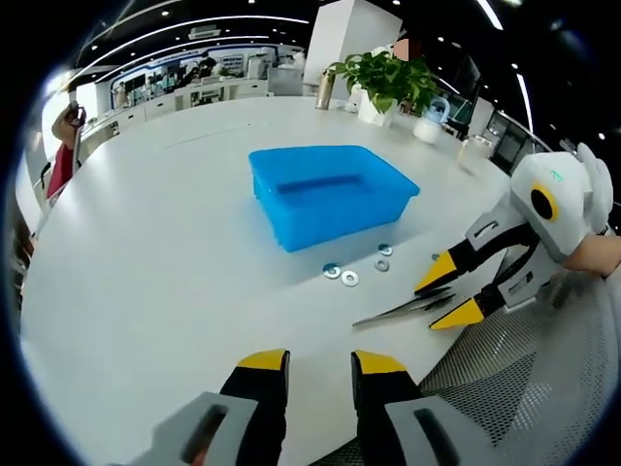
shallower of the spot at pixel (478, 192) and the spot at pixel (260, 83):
the spot at pixel (478, 192)
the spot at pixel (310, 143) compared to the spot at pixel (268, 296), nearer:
the spot at pixel (268, 296)
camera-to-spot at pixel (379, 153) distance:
414 millimeters
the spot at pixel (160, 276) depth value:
147 millimeters
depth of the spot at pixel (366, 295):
174 millimeters
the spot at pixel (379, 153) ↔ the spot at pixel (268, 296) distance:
403 millimeters
